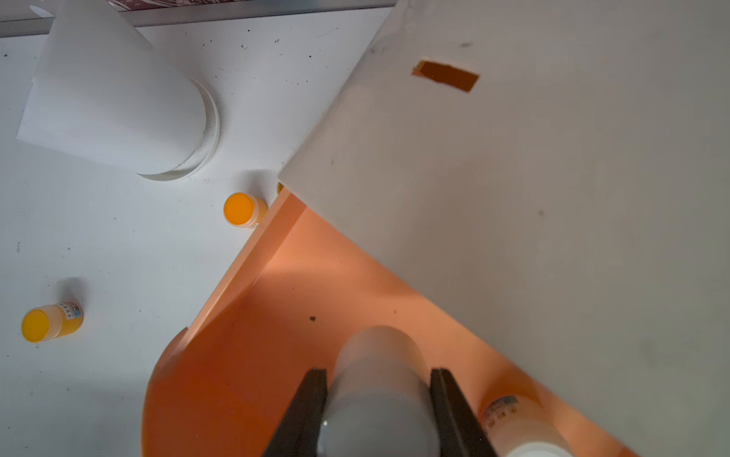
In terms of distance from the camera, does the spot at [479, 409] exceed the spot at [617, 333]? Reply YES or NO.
YES

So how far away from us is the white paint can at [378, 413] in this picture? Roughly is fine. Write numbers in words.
Seventy-one millimetres

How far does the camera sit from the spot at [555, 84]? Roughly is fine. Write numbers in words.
Eighty-two millimetres

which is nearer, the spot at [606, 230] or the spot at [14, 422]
The spot at [606, 230]

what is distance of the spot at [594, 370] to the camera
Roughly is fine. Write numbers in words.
Seventy-four millimetres

